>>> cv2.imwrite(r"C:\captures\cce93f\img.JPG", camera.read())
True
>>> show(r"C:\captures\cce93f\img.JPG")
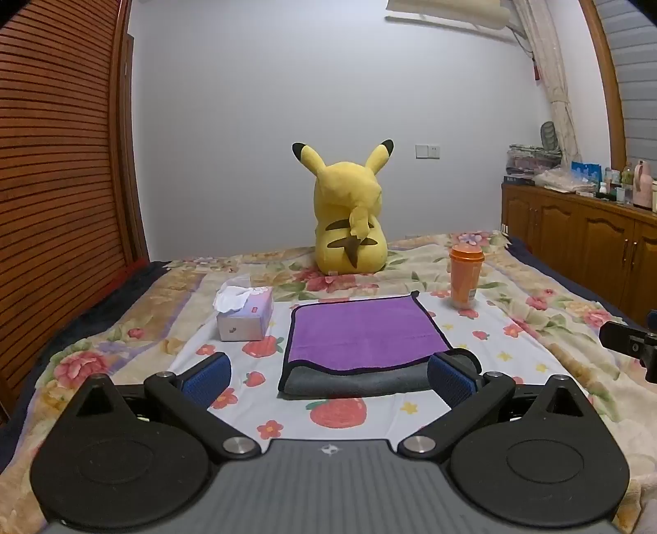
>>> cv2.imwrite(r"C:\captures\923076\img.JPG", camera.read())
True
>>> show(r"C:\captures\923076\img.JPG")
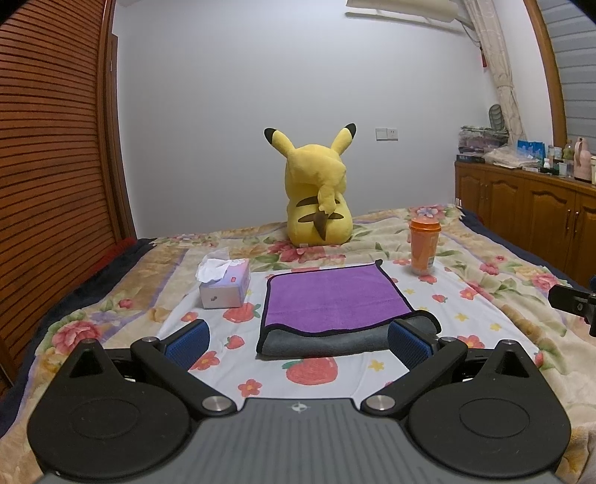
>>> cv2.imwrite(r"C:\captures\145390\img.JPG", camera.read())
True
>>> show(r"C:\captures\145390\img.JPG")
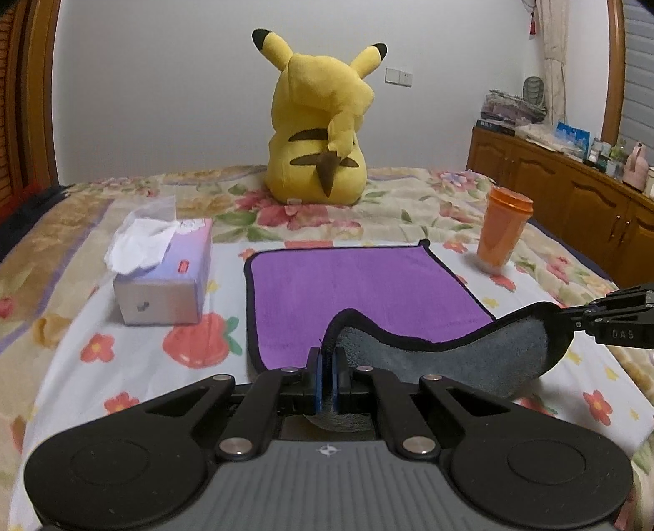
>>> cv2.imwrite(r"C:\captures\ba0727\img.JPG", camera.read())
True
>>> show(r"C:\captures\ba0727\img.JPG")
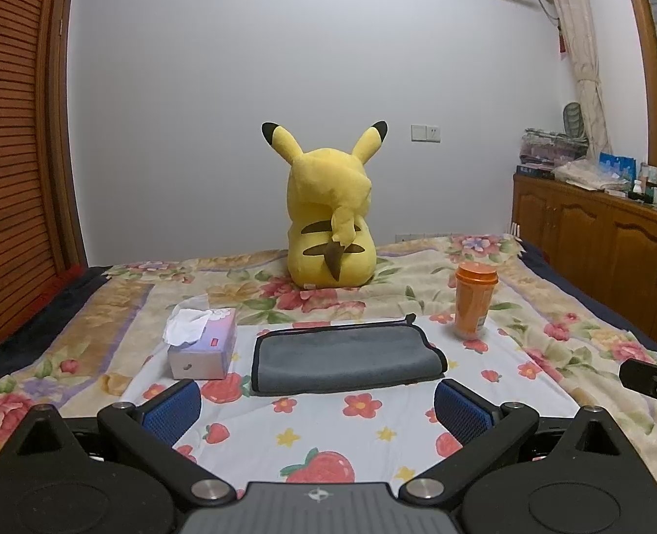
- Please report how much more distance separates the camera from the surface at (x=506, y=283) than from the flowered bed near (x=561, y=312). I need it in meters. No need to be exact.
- 0.2 m
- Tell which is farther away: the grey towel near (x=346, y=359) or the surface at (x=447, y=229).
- the surface at (x=447, y=229)
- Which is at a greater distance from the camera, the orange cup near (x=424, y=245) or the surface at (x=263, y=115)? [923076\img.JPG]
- the surface at (x=263, y=115)
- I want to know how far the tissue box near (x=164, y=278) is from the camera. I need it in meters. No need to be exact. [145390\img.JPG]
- 0.3 m
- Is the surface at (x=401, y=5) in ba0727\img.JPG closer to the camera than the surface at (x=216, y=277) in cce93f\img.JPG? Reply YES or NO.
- NO
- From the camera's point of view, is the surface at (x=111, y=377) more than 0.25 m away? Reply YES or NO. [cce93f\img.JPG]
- YES
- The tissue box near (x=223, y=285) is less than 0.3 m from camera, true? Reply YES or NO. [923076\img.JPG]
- NO
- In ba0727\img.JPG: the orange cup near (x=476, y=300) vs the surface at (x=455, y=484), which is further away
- the orange cup near (x=476, y=300)
